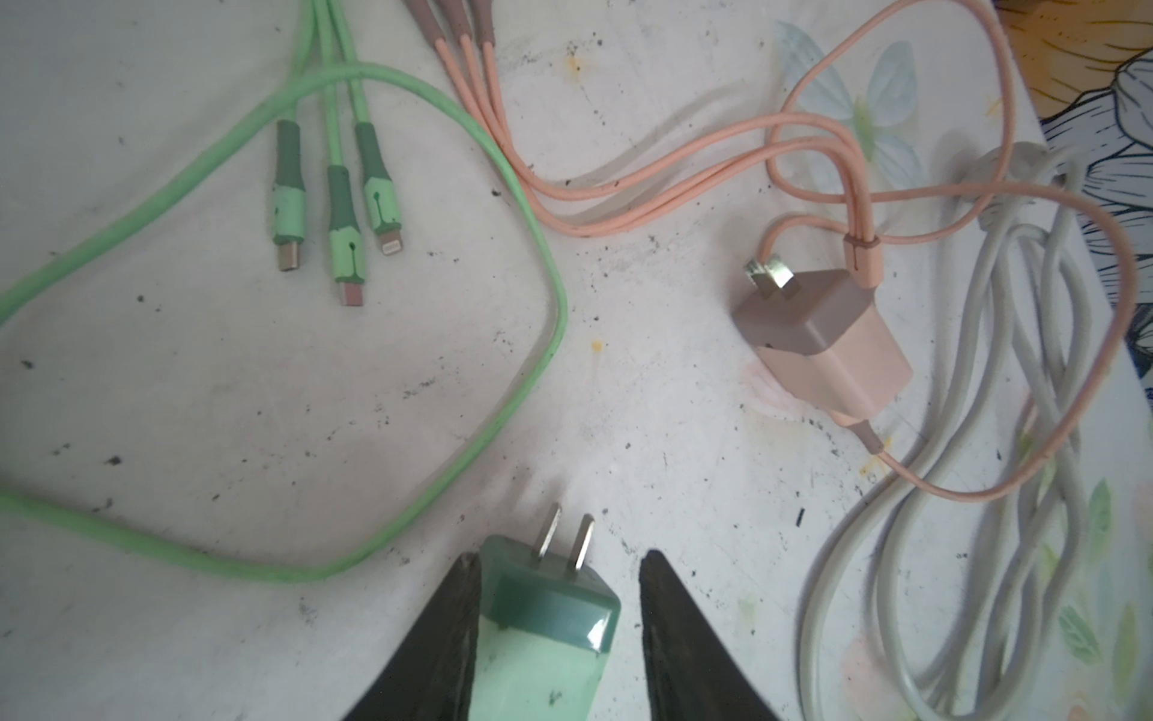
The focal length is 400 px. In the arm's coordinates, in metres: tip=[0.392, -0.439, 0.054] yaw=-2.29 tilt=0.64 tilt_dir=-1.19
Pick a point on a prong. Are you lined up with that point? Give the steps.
Prong: at (554, 509)
Going straight down, the gripper lands at: (524, 522)
Error right in the image ~ 0.010 m
Error up in the image ~ 0.004 m
Image right, in the arm's axes = (cos(yaw), sin(yaw)) = (cos(-2.29), sin(-2.29)) = (-0.659, -0.752)
Image up, in the arm's axes = (-sin(yaw), cos(yaw)) = (0.752, -0.659)
Move = error right * image right + error up * image up = 0.010 * (-0.659, -0.752) + 0.004 * (0.752, -0.659) = (-0.004, -0.010) m
Goal = tip + move = (0.392, -0.439) + (-0.004, -0.010) = (0.388, -0.449) m
Distance to move = sqrt((-0.004)**2 + (-0.010)**2) = 0.011 m
Lined up (within 0.02 m)? 0.011 < 0.02, so yes
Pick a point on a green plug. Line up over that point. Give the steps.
Green plug: at (382, 206)
Going straight down, the gripper lands at: (524, 522)
Error right in the image ~ -0.045 m
Error up in the image ~ 0.094 m
Image right, in the arm's axes = (cos(yaw), sin(yaw)) = (cos(-2.29), sin(-2.29)) = (-0.659, -0.752)
Image up, in the arm's axes = (-sin(yaw), cos(yaw)) = (0.752, -0.659)
Move = error right * image right + error up * image up = -0.045 * (-0.659, -0.752) + 0.094 * (0.752, -0.659) = (0.100, -0.028) m
Goal = tip + move = (0.392, -0.439) + (0.100, -0.028) = (0.492, -0.467) m
Distance to move = sqrt(0.100**2 + (-0.028)**2) = 0.104 m
Lined up to begin with (within 0.02 m)? 0.104 >= 0.02, so no
